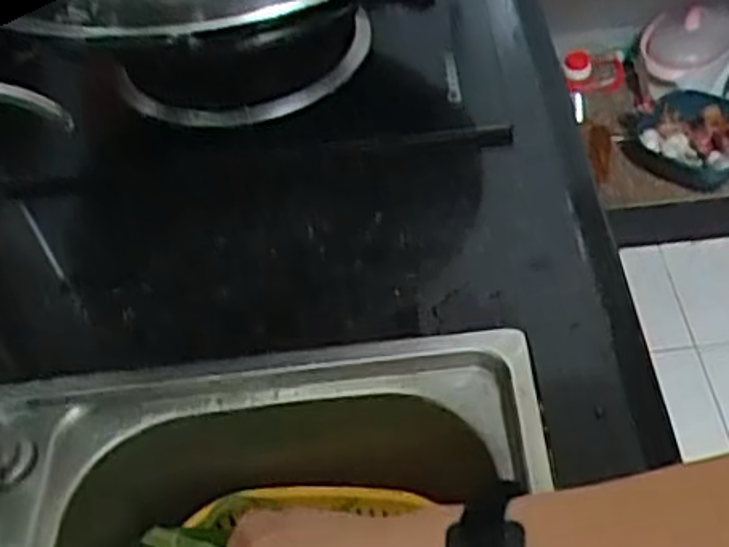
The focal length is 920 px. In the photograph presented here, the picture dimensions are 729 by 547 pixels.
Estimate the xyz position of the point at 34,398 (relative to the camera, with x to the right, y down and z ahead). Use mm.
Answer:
(-226, 86, 654)

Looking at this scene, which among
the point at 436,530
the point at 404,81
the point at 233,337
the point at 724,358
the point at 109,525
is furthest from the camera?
the point at 724,358

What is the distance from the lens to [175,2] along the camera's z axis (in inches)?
24.84

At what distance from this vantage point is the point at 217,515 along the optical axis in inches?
27.10

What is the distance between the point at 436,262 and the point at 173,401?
0.21m

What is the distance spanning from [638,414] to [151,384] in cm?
35.6

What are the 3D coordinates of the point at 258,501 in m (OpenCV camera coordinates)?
(-0.077, 0.167, 0.689)

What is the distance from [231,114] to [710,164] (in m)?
1.04

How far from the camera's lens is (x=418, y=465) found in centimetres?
68.4

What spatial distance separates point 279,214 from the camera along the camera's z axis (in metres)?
0.73

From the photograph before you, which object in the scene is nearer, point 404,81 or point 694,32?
point 404,81

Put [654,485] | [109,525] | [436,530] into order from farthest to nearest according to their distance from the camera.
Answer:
[109,525]
[436,530]
[654,485]

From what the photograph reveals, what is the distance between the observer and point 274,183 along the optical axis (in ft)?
2.41

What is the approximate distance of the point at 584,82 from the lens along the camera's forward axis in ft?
4.90

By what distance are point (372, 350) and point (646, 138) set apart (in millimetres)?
1074

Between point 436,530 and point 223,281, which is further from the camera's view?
point 223,281

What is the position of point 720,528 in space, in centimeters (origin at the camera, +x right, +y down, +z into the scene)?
(14.2, 10.2, 36.1)

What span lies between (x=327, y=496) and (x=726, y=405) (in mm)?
1040

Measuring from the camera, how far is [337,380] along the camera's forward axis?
25.10 inches

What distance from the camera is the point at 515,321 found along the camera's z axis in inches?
25.93

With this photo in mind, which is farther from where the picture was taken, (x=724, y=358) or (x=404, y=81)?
(x=724, y=358)

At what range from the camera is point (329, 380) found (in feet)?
2.09

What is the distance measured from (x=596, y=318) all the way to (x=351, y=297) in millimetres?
178
